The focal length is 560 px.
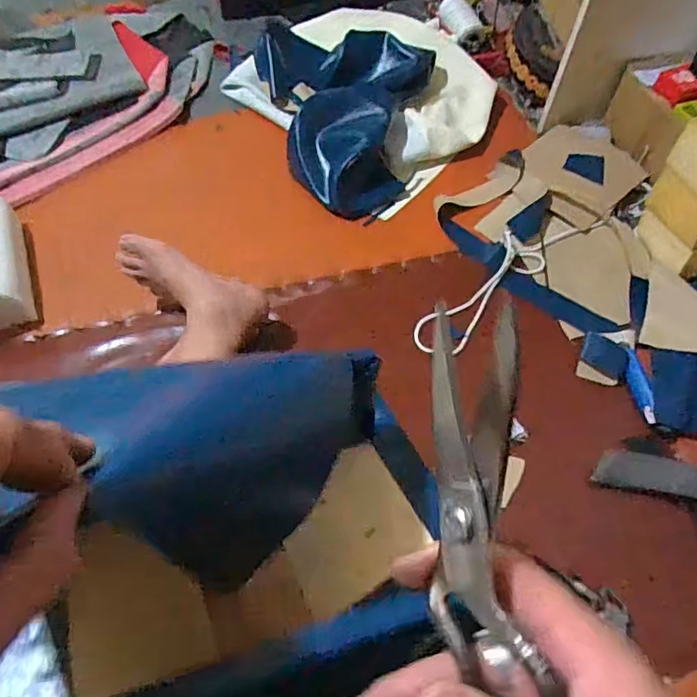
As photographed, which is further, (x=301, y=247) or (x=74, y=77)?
(x=74, y=77)

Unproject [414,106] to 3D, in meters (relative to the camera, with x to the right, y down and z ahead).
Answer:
(0.129, -0.475, 1.096)

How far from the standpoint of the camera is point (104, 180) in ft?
3.456

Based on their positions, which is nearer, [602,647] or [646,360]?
[602,647]

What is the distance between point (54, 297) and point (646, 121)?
3.526ft

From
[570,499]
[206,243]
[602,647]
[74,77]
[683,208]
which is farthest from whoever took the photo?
[74,77]

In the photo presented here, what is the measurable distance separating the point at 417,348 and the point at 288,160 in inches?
17.58

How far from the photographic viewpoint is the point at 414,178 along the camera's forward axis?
105.6cm

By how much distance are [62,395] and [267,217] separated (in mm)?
758

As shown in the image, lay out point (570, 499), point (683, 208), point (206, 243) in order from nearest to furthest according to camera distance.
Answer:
1. point (570, 499)
2. point (683, 208)
3. point (206, 243)

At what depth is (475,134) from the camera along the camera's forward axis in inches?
42.42

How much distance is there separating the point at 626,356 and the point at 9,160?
3.705 feet

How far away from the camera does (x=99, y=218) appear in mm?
1002

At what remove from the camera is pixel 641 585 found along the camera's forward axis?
706 mm

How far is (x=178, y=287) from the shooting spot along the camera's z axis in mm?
770

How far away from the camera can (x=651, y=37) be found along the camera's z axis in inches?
42.97

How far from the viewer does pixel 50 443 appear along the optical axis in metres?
0.196

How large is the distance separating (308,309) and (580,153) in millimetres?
614

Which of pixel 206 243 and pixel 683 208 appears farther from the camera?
pixel 206 243

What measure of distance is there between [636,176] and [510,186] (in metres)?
0.234

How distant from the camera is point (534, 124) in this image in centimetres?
113.7

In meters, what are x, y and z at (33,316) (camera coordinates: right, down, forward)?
(-0.490, -0.050, 0.868)

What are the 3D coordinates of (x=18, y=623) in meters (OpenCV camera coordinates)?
(-0.111, 0.093, 0.188)
